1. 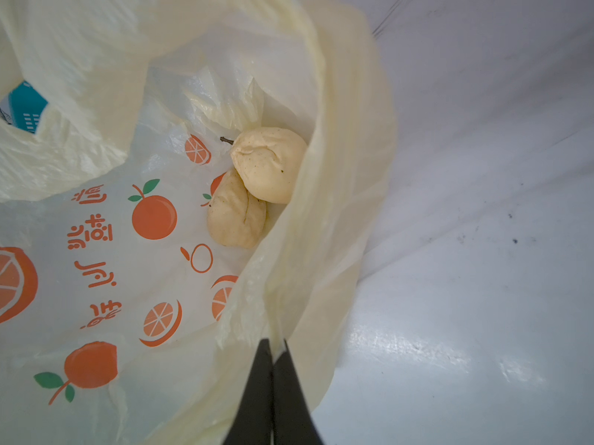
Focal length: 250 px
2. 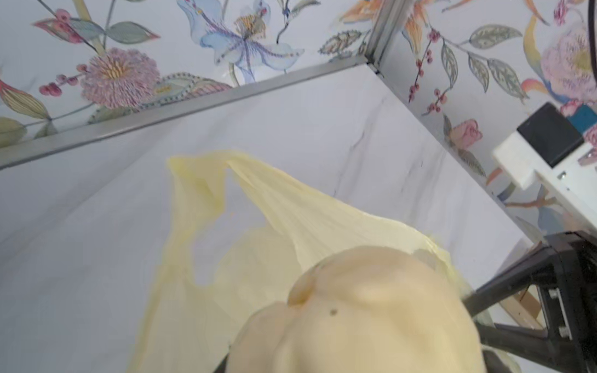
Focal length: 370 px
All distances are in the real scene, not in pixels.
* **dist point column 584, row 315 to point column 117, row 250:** 0.418 metres
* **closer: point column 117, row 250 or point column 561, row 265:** point column 561, row 265
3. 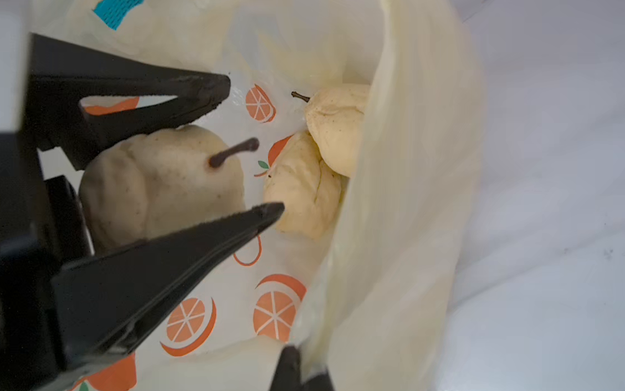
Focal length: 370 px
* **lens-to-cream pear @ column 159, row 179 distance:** 0.144 metres
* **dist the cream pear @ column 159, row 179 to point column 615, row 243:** 0.270 metres
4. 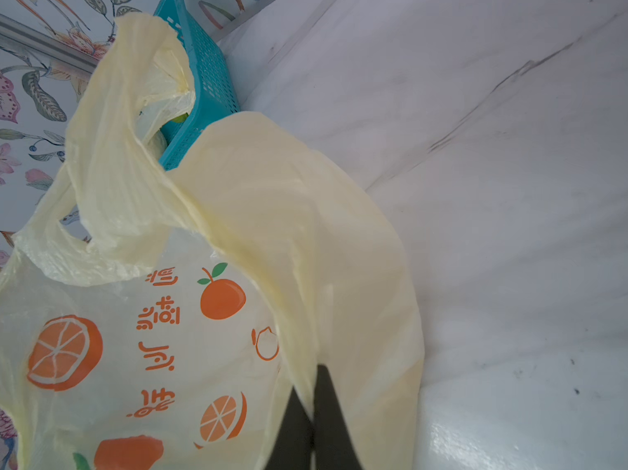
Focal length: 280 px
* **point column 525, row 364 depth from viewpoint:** 0.210 metres
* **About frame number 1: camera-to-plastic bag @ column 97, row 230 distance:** 0.212 metres
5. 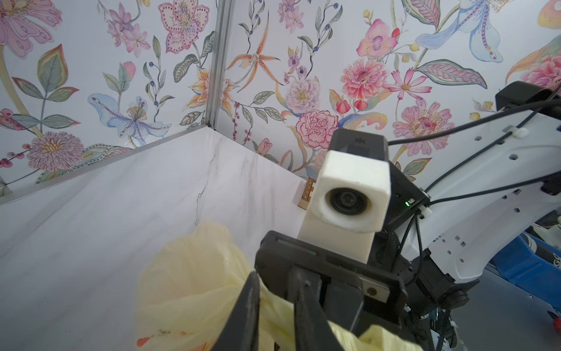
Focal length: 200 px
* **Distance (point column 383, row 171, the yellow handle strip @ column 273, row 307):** 0.076 metres
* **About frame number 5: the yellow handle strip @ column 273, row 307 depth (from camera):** 0.090 metres
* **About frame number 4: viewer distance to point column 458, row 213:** 0.243 metres
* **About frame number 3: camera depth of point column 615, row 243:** 0.243 metres
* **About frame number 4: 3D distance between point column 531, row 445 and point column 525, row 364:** 0.052 metres
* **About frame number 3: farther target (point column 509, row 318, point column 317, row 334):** point column 509, row 318
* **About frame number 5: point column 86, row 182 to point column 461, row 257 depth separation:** 0.097 metres
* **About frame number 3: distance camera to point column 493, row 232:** 0.277 metres
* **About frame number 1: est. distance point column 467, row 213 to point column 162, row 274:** 0.277 metres
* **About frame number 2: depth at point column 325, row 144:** 0.569 metres
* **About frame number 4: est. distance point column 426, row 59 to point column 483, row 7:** 0.056 metres
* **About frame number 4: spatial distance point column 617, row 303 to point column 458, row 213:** 0.111 metres
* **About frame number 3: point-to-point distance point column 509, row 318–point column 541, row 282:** 0.032 metres
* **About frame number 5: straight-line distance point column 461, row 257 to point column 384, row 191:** 0.368 metres
